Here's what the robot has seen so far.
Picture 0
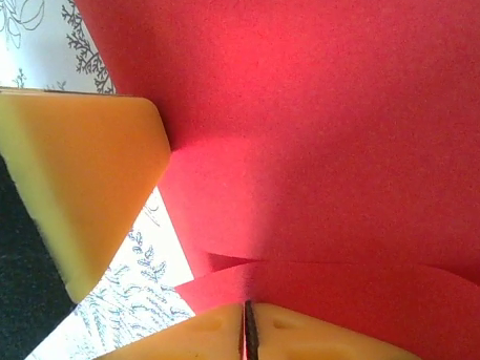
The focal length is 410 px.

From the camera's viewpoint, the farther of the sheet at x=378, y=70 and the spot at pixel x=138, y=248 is the spot at pixel x=138, y=248.
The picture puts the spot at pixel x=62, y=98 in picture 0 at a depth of 64 millimeters.
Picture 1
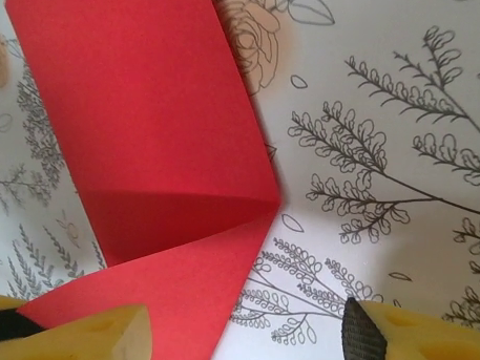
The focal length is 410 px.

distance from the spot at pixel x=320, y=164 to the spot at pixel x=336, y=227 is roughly 16 millimeters
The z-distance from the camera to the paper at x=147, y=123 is 130 millimeters.
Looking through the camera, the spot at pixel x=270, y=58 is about 100 millimeters away.
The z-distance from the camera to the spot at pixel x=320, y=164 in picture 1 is 99 millimeters.
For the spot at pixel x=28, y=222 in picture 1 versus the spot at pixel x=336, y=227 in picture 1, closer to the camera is the spot at pixel x=336, y=227 in picture 1.
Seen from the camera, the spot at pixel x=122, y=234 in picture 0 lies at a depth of 74 millimeters.
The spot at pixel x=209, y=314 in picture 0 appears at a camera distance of 84 millimeters.
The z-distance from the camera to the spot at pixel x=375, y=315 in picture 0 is 68 millimeters.
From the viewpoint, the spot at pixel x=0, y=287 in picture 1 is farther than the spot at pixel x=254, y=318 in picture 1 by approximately 143 millimeters.
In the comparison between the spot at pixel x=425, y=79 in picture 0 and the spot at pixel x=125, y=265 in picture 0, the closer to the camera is the spot at pixel x=425, y=79 in picture 0.
